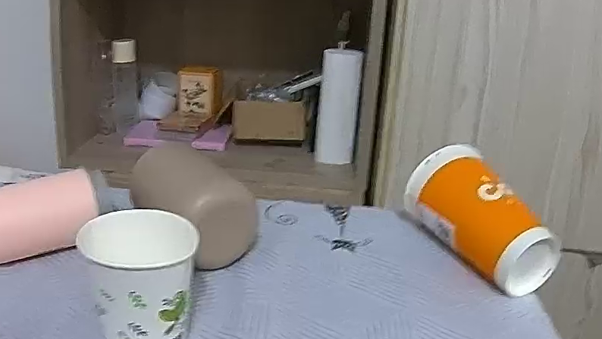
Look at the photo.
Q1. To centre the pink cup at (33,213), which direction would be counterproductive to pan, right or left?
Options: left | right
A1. right

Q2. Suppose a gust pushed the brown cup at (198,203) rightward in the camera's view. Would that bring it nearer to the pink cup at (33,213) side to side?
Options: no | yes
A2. no

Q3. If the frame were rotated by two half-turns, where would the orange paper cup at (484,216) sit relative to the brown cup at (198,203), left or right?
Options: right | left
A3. right

